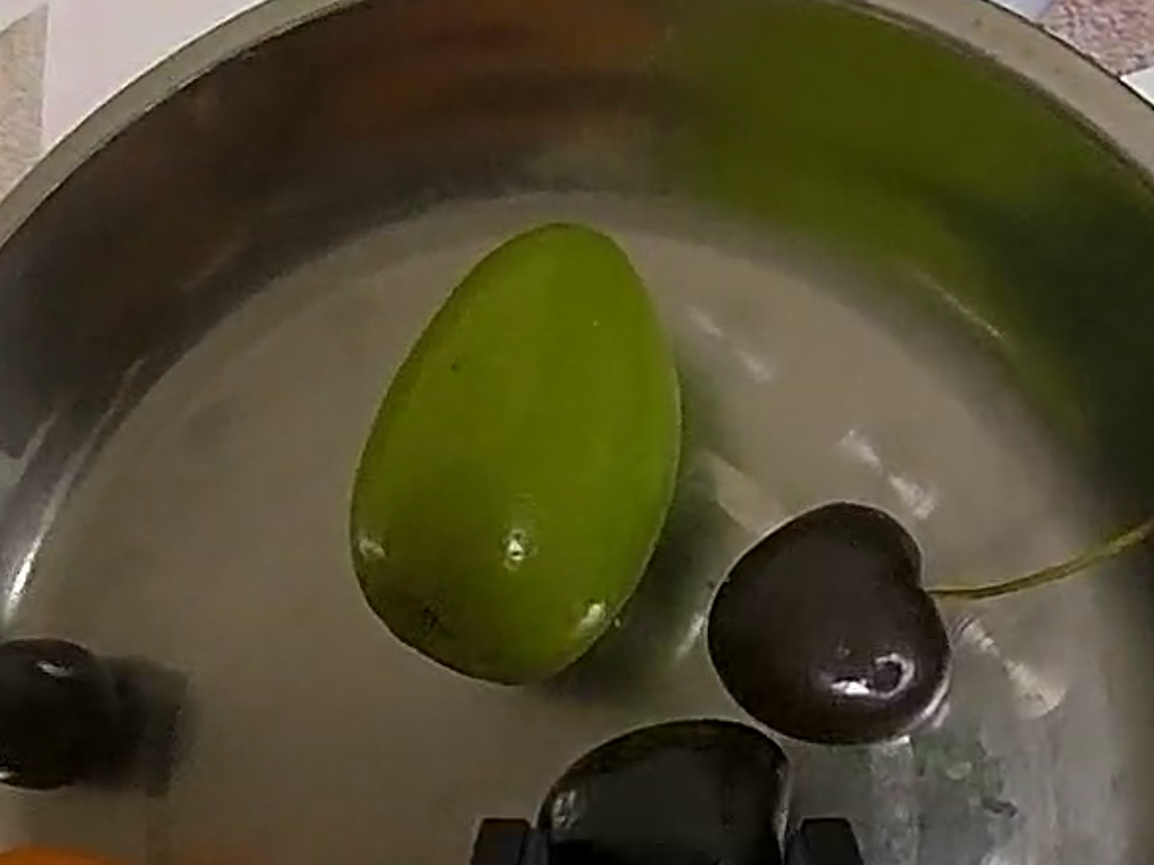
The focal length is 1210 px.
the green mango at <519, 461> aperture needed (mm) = 36
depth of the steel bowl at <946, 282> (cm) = 15.0
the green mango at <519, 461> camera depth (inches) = 5.2
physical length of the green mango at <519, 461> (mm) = 54
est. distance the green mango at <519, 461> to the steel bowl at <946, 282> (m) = 0.061
